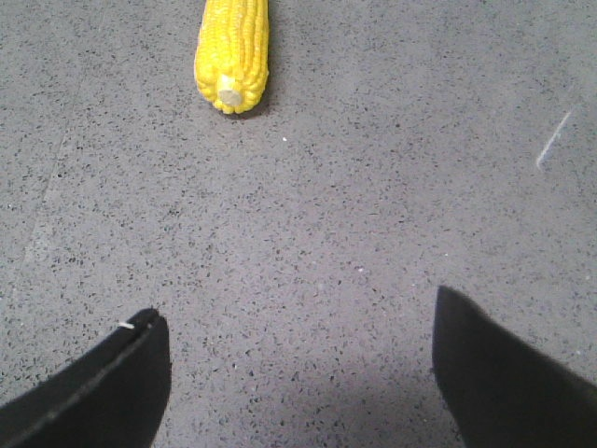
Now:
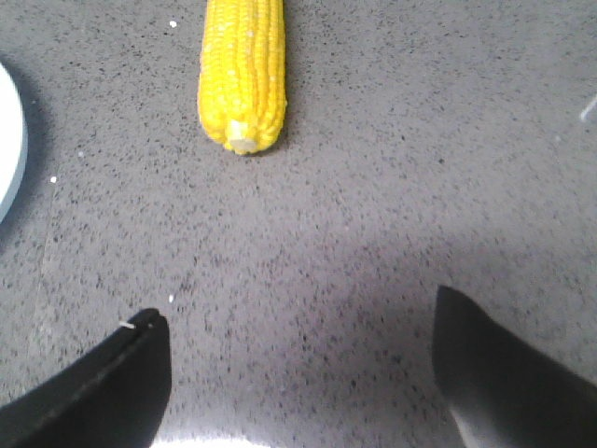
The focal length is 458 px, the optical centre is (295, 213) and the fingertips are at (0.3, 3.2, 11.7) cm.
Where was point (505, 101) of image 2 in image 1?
[450, 85]
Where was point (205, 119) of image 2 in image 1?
[200, 73]
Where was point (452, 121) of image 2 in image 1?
[407, 98]
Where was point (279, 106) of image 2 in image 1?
[262, 70]
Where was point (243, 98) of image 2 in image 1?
[233, 55]
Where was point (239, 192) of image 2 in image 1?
[225, 144]
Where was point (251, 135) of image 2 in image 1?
[237, 89]
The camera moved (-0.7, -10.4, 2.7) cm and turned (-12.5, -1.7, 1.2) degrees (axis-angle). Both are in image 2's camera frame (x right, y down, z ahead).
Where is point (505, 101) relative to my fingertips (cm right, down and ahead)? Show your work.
Match in image 1: (450, 85)
Lens distortion: small
With the camera's turn undone = (450, 85) rotated by (12.5, 1.7, -1.2) degrees = (477, -38)
Shift in y = -38 - 101 = -139 px
Pixels from centre = -38 - 213 = -251 px
Depth = (focal length * move down - pixels from centre * move ahead) / shift = (458 * (-10.4) - (-251) * 2.7) / (-139) = (-4763.2 - (-677.7)) / (-139) = -4085.5 / (-139) = 29.4 cm
Right of the camera: about 13.3 cm
Down from the camera: about -7.1 cm
Offset = (right, down, depth) - fingertips = (13.3, -7.1, 29.4) - (0.3, 3.2, 11.7) = (13.0, -10.3, 17.7) cm
Between the fingers? no
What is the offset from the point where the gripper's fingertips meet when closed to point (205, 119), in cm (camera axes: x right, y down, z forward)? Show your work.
Match in image 1: (200, 73)
Lens distortion: small
With the camera's turn undone = (200, 73) rotated by (12.5, 1.7, -1.2) degrees = (201, -43)
Shift in y = -43 - 119 = -162 px
Pixels from centre = -43 - 213 = -256 px
Depth = (focal length * move down - pixels from centre * move ahead) / shift = (458 * (-10.4) - (-256) * 2.7) / (-162) = (-4763.2 - (-691.2)) / (-162) = -4072 / (-162) = 25.1 cm
Right of the camera = (x - centre x) * depth / focal length = (205 - 295) * 25.1 / 458 = -4.9 cm
Down from the camera = (y - centre y) * depth / focal length = (119 - 213) * 25.1 / 458 = -5.2 cm
Offset = (right, down, depth) - fingertips = (-4.9, -5.2, 25.1) - (0.3, 3.2, 11.7) = (-5.2, -8.4, 13.4) cm
Between the fingers? no
